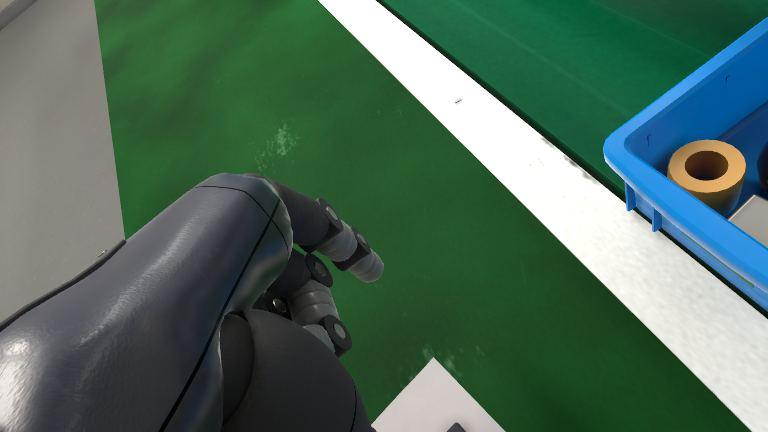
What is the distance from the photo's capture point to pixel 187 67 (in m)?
0.637

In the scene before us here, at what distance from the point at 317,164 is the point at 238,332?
1.126 feet

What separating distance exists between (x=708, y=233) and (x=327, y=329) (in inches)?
6.60

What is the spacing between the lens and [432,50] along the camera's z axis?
1.448 ft

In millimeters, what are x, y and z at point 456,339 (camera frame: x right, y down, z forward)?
(44, 75, 295)

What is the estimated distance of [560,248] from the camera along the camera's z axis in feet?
0.970

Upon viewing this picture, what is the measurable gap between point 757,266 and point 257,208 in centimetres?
19.6

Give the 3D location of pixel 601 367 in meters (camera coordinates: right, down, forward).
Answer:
(0.114, 0.079, 0.254)

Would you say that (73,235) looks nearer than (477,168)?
No

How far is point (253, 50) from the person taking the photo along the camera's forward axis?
58.4 cm

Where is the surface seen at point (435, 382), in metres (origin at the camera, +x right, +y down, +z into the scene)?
(0.031, 0.099, 0.287)

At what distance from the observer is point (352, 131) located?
0.432m

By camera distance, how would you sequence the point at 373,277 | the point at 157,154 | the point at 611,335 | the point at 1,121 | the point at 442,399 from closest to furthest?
the point at 373,277, the point at 611,335, the point at 442,399, the point at 157,154, the point at 1,121

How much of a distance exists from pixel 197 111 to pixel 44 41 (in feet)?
12.916

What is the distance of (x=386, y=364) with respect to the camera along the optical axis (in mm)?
306

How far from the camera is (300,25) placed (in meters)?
0.567

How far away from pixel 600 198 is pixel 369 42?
0.292 metres

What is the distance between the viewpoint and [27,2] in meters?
4.244

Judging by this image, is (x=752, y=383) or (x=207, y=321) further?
(x=752, y=383)

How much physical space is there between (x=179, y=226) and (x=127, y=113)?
0.630 metres

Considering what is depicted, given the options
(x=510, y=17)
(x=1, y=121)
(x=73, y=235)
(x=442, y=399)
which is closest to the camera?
(x=442, y=399)

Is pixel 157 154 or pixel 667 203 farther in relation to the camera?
pixel 157 154

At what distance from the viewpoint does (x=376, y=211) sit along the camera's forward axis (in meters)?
0.373
